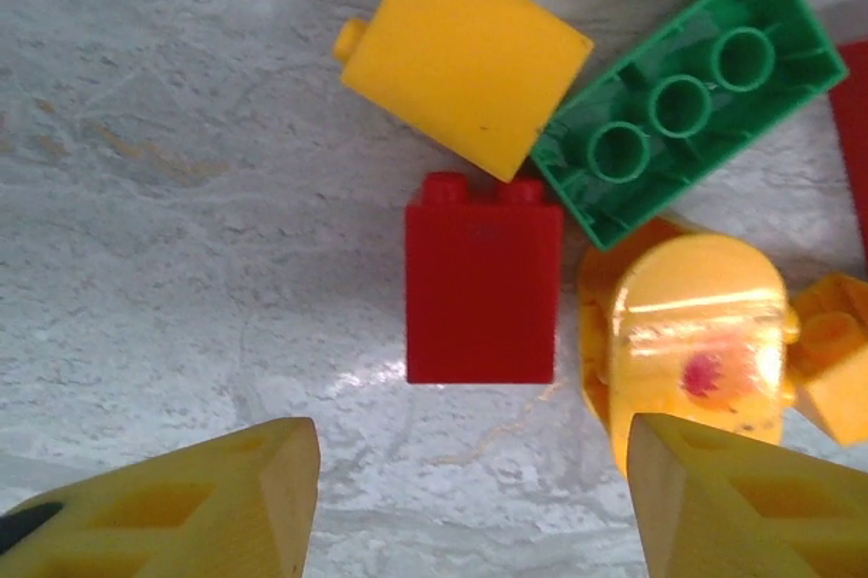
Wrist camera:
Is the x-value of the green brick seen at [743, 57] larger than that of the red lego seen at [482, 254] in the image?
yes
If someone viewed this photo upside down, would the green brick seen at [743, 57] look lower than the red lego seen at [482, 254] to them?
yes
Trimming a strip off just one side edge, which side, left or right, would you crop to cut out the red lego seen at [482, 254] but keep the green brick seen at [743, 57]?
left
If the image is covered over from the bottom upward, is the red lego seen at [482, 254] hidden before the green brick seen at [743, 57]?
yes
